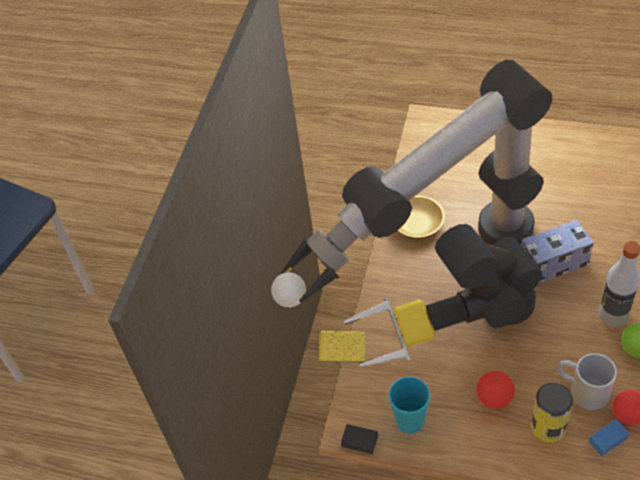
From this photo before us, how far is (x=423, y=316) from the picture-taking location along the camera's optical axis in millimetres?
1872

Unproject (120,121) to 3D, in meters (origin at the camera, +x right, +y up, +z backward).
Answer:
(-0.791, 0.470, -3.814)

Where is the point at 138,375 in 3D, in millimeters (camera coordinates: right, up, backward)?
(-336, -251, -1780)

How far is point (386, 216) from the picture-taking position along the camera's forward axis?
1.79 m

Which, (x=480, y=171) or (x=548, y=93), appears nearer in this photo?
(x=548, y=93)

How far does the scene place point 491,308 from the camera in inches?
73.44

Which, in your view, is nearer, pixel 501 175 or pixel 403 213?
pixel 403 213

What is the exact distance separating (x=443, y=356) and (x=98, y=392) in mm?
1474

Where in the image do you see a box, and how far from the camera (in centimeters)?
(559, 249), 200.9 centimeters

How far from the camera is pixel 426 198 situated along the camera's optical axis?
219.4 centimetres

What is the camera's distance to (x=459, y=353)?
6.464ft

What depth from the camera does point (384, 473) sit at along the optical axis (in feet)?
9.21

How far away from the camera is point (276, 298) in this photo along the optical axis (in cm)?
183.8

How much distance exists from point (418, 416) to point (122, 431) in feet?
4.71

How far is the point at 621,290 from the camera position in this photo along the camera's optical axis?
1.87 m

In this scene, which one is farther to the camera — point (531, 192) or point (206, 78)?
point (206, 78)

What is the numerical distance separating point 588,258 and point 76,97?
8.261 feet

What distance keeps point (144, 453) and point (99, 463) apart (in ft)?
0.45

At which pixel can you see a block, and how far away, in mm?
[608,437], 1803 mm
